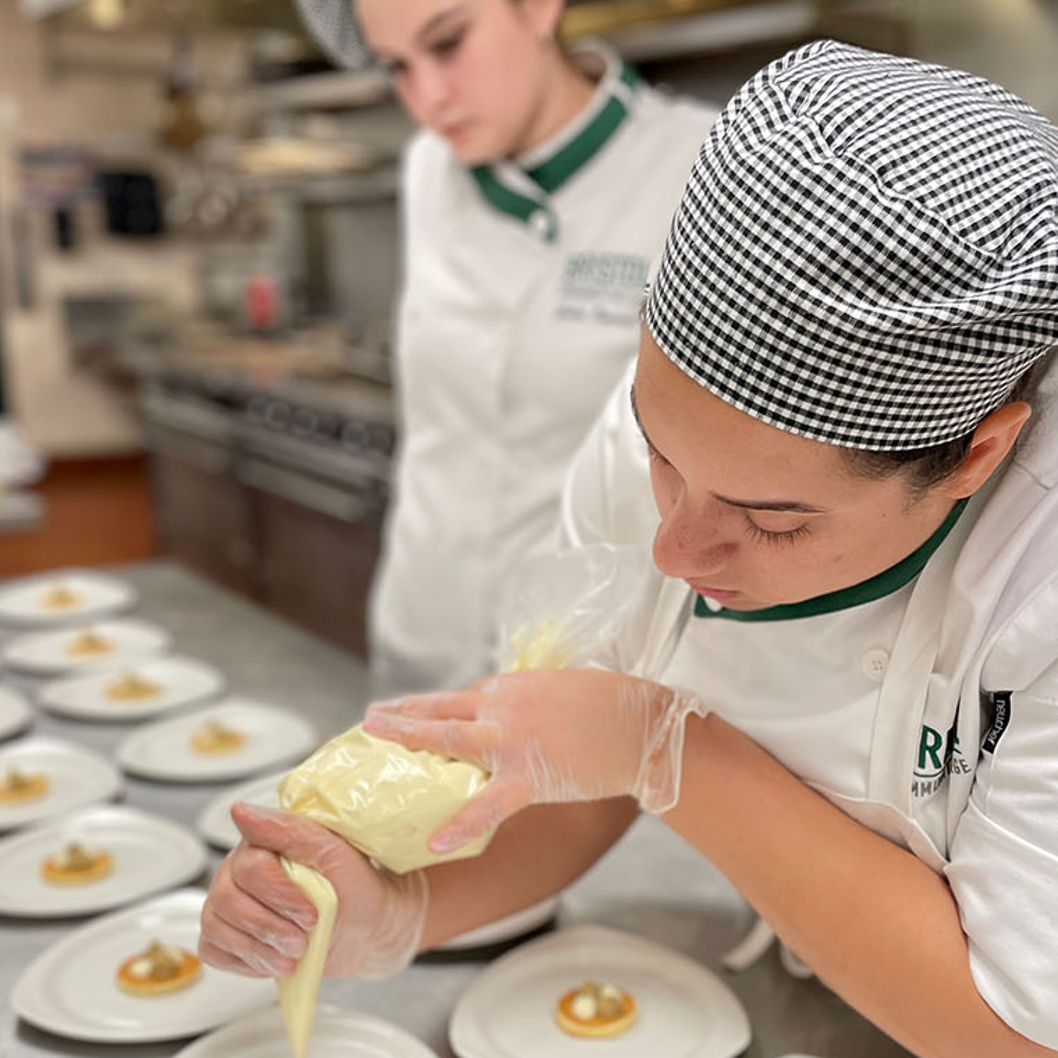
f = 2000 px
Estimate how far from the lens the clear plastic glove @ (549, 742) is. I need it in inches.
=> 41.9 inches.
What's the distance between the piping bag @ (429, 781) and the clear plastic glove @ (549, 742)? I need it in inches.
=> 2.7 inches.
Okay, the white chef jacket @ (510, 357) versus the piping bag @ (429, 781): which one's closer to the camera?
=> The piping bag.
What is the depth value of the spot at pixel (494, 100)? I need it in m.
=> 1.613 meters.
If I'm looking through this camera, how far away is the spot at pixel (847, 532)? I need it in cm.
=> 94.7 centimeters.
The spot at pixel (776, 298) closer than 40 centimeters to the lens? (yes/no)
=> No.
